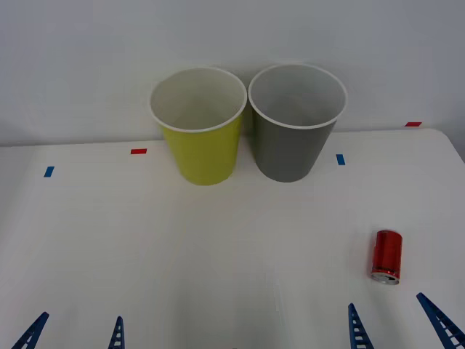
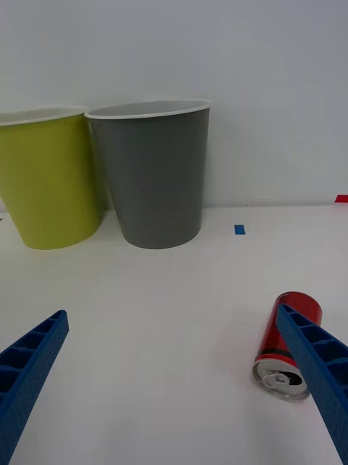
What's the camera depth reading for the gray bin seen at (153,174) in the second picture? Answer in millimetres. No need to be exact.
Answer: 430
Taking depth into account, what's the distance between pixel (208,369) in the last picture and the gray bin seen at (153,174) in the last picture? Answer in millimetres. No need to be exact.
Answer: 273
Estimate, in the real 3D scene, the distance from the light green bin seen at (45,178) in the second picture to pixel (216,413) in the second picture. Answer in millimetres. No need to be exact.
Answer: 408
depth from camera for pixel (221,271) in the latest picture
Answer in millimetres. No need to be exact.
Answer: 447
